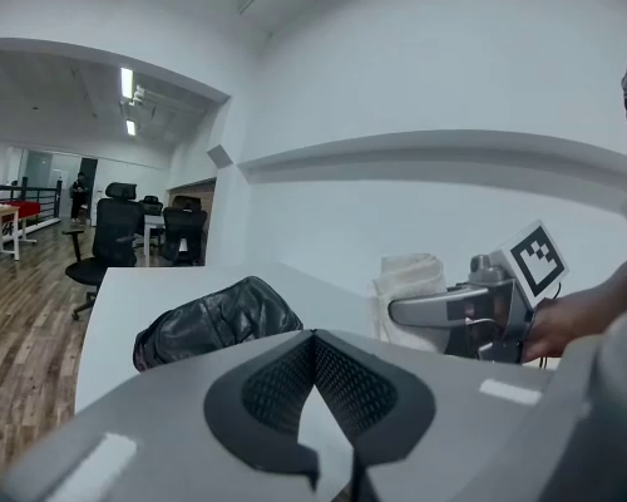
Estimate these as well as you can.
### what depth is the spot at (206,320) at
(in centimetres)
39.0 cm

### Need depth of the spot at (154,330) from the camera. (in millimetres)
323 mm

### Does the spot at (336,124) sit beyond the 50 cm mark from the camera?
yes

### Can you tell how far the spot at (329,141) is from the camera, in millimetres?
855 mm

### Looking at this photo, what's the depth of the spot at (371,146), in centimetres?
81.5 cm

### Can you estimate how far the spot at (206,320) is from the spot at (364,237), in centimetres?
76.1 cm

